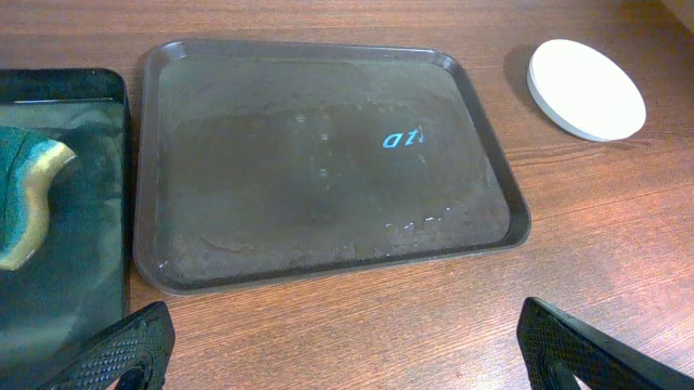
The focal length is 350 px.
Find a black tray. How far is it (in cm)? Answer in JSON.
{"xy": [290, 193], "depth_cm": 36.4}
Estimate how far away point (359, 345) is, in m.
0.31
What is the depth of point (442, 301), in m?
0.35
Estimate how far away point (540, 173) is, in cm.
46.2
